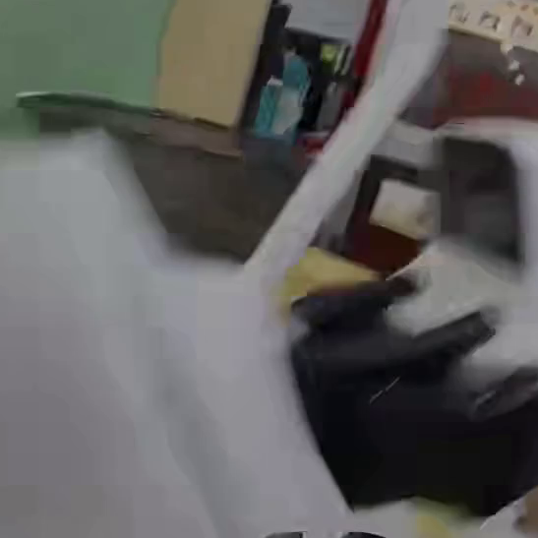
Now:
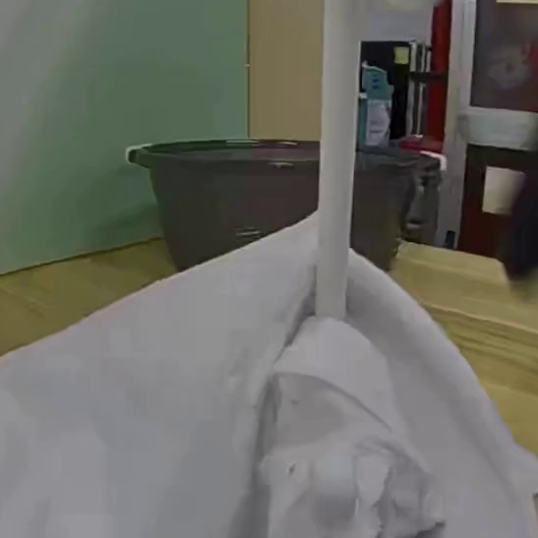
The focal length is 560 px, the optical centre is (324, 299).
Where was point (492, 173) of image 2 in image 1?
[389, 187]
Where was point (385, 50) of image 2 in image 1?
[313, 43]
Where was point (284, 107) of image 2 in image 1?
[192, 80]
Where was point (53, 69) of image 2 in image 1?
out of view
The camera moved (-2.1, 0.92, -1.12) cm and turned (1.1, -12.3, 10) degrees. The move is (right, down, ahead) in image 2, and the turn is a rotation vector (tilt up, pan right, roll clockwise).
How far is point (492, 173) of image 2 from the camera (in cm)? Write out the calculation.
Same point in image 1: (389, 187)
Lens distortion: too large to triangulate
Estimated depth ≈ 138.1 cm
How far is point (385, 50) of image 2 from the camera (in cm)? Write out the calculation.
Same point in image 1: (313, 43)
Lens distortion: too large to triangulate
Estimated depth ≈ 376.3 cm
